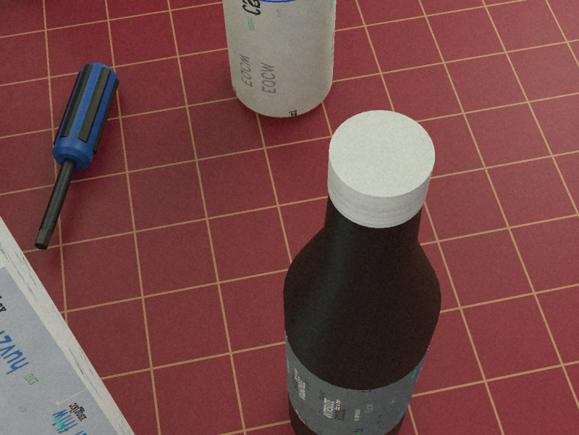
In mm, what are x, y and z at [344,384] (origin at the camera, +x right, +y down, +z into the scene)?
(21, 64, 315)

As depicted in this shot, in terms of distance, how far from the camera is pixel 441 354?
44.7 cm

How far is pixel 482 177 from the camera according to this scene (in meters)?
0.51

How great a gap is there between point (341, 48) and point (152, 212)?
0.571 ft

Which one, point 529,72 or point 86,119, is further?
point 529,72

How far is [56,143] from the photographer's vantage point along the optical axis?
496 millimetres

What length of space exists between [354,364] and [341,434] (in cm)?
8.7

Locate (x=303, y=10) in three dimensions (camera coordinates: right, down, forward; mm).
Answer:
(8, -112, 448)

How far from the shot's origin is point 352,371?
30.2cm

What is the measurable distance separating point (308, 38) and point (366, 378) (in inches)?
9.01

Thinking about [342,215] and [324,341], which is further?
[324,341]

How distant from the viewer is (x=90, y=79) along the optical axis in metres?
0.52

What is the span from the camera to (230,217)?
493 mm

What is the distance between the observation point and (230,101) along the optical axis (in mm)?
537

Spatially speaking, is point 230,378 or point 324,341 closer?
point 324,341

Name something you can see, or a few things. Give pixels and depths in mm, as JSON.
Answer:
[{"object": "screwdriver", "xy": [78, 136], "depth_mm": 495}]

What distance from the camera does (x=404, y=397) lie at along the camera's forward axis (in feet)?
1.15

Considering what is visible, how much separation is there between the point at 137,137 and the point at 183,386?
0.17 metres
